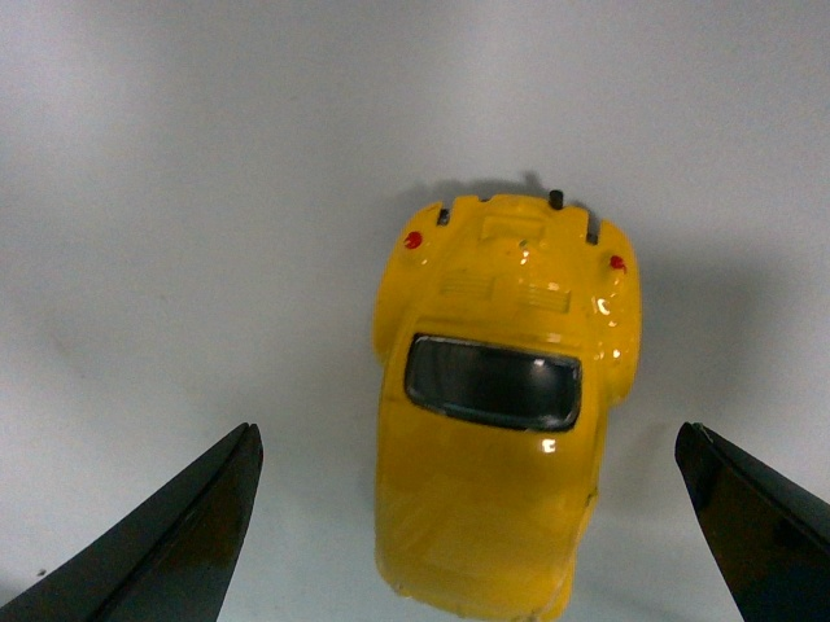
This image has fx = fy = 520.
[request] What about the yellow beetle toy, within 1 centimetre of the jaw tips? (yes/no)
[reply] No
